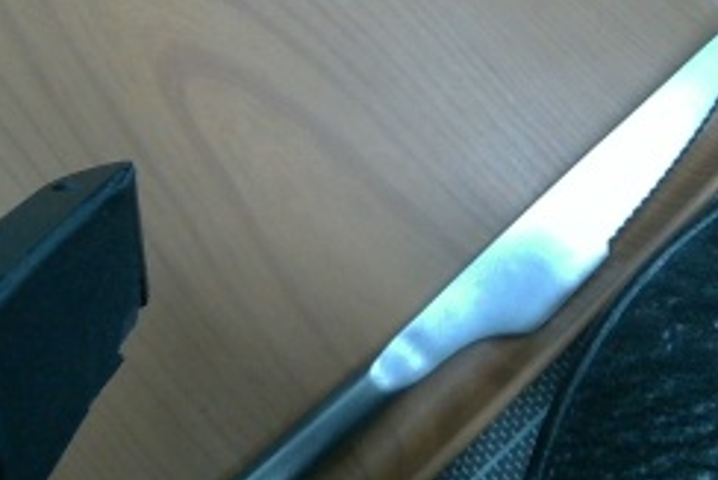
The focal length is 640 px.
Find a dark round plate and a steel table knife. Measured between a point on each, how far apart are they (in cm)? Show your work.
Dark round plate: at (698, 387), depth ~ 13.0 cm
Steel table knife: at (554, 257), depth ~ 14.7 cm
Offset across the image ~ 3.5 cm
Depth offset = 14.7 - 13.0 = 1.7 cm
Straight-line distance = sqrt(offset across the image**2 + depth offset**2) = sqrt(3.5**2 + 1.7**2) = 3.9 cm
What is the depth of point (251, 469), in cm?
14.1
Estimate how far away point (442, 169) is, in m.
0.157
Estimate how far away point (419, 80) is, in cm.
16.2
